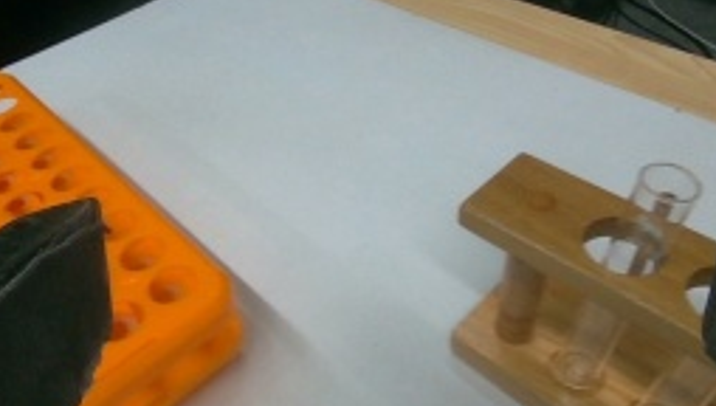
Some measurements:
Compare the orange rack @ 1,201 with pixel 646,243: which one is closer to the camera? pixel 646,243
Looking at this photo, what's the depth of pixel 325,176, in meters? 0.338 meters
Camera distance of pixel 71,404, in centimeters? 7.7 centimeters
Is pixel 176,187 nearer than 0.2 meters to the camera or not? no
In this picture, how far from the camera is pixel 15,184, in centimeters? 28.0 centimeters
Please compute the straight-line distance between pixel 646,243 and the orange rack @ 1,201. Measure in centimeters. 25.8 centimeters
